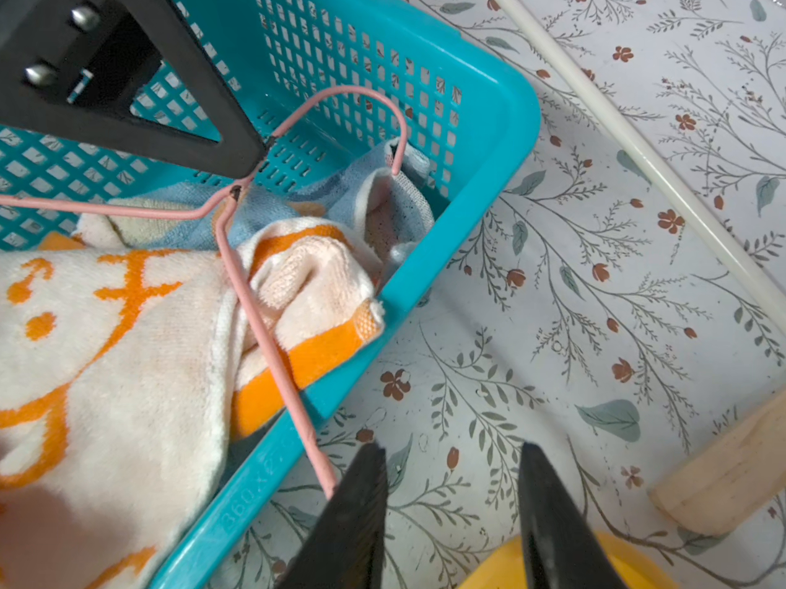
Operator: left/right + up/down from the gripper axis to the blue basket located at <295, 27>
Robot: Left by 101 millimetres and up by 79 millimetres.
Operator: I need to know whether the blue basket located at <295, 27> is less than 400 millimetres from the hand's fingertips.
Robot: Yes.
